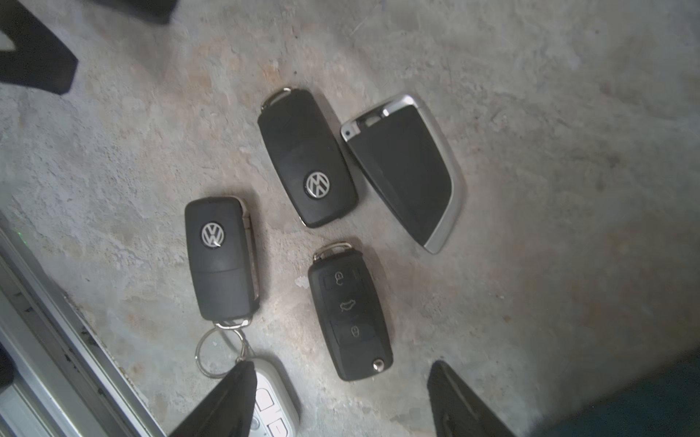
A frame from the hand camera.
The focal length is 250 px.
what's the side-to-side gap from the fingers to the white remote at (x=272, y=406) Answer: Should be 4.2 cm left.
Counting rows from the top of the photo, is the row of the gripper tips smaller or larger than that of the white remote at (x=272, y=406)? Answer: The row number is smaller for the gripper tips.
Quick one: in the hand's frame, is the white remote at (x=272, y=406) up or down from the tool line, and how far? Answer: Go 7.0 cm down.
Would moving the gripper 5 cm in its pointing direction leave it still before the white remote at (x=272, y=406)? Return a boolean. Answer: false
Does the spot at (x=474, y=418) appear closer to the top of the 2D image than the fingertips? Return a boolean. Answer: False.
